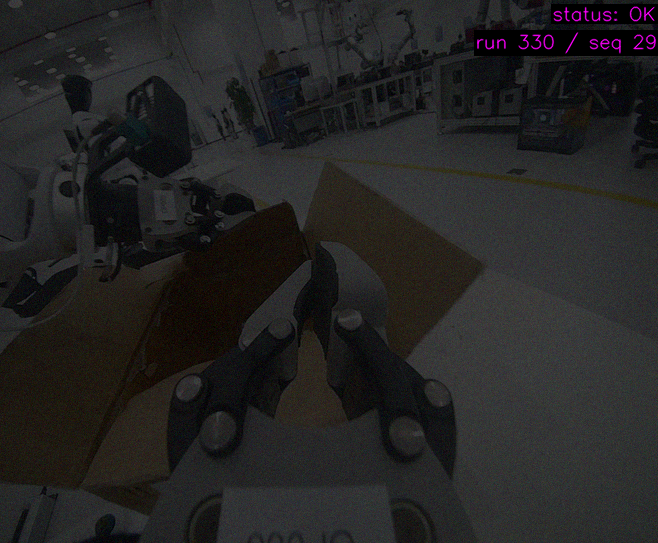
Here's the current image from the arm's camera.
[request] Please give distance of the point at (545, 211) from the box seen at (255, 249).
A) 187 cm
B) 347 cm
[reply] A)
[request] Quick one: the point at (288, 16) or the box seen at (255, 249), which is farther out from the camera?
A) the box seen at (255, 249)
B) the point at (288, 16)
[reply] B)
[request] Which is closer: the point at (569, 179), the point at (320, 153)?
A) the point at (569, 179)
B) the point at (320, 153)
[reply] A)
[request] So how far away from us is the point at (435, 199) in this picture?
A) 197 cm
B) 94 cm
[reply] A)
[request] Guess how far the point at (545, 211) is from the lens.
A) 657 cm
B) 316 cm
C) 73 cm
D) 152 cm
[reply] D)
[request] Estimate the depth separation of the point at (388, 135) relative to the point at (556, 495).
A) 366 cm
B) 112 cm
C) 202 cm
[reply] A)
